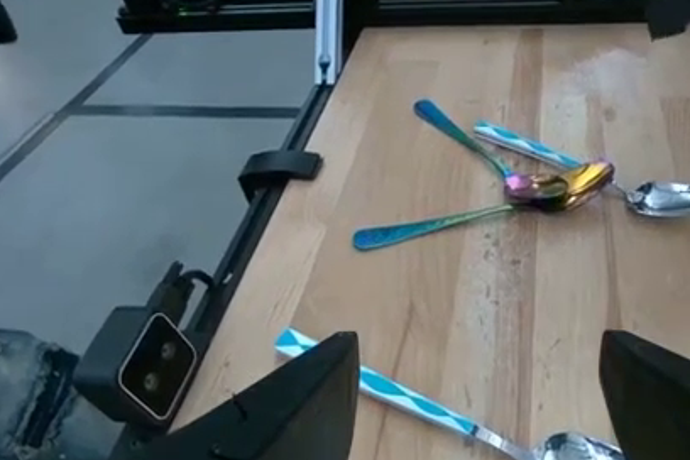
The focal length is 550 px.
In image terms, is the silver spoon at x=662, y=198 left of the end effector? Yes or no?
no

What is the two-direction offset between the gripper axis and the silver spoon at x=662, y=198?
right by 0.137 m / down by 0.029 m

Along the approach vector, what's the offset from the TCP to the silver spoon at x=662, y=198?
0.238 m

